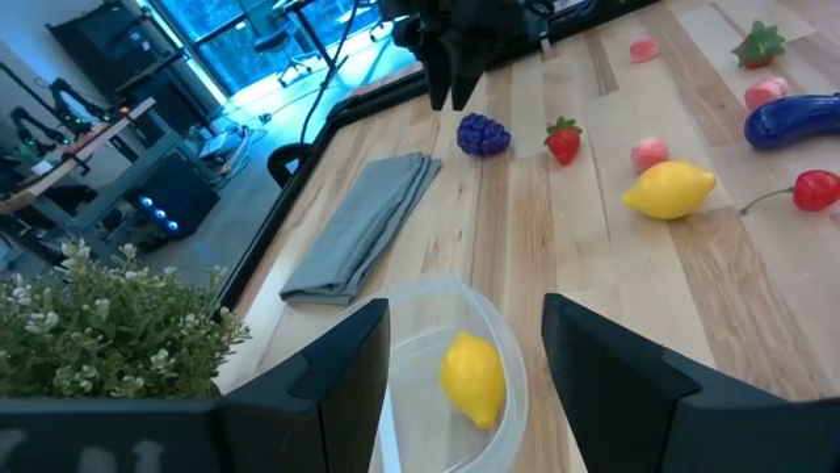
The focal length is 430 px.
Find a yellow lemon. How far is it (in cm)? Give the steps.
Location: (473, 379)
Edges: (454, 404), (498, 354)
Size in pixels = √((498 - 454)² + (404 - 354)²) = 67 px
True size ≈ 4.3 cm
Depth = focal length · true size / size in pixels = 430 · 4.3 / 67 = 27.6 cm
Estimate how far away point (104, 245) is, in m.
3.04
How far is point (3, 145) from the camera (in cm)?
280.9
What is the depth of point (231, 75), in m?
4.70
